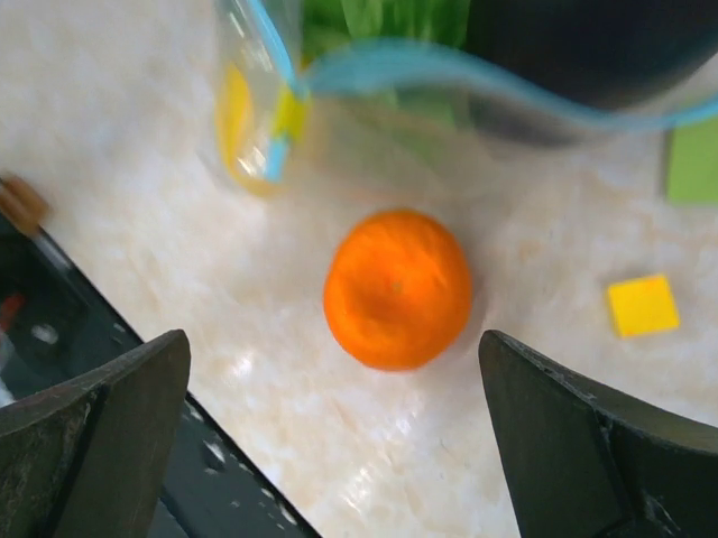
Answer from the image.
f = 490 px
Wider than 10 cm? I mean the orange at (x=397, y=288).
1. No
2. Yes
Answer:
1
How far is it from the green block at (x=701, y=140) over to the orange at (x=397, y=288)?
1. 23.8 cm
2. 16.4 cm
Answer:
2
